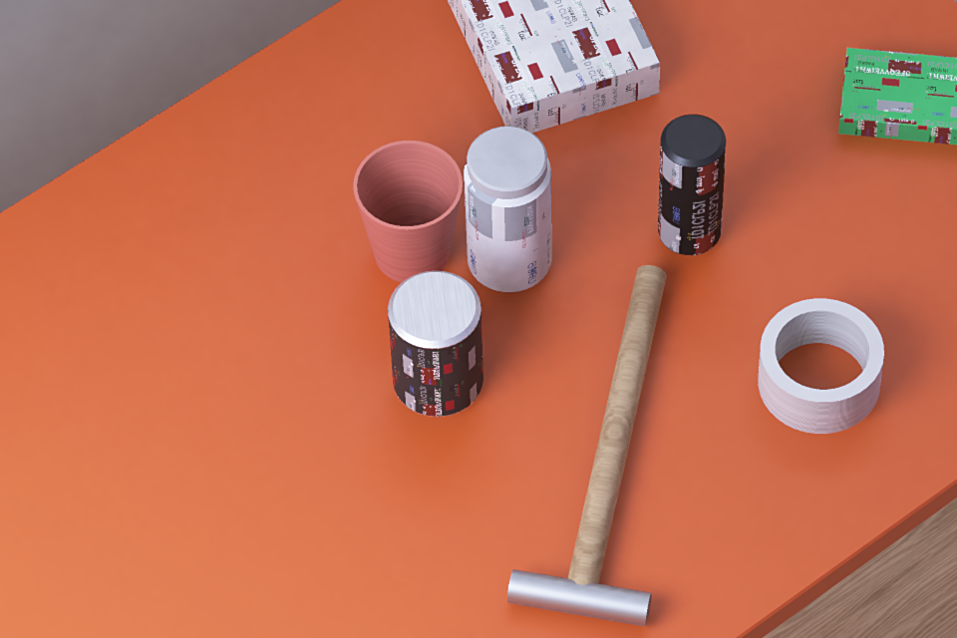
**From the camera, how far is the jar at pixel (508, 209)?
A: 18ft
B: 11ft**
B: 11ft

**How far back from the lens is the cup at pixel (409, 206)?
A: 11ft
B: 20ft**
A: 11ft

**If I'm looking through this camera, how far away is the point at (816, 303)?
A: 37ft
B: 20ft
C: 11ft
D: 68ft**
C: 11ft

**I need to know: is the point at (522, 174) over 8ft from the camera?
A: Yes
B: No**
A: Yes

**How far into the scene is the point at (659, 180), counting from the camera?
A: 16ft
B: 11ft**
B: 11ft

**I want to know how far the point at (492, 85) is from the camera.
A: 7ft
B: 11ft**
B: 11ft

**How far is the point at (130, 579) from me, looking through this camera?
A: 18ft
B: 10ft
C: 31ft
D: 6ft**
B: 10ft

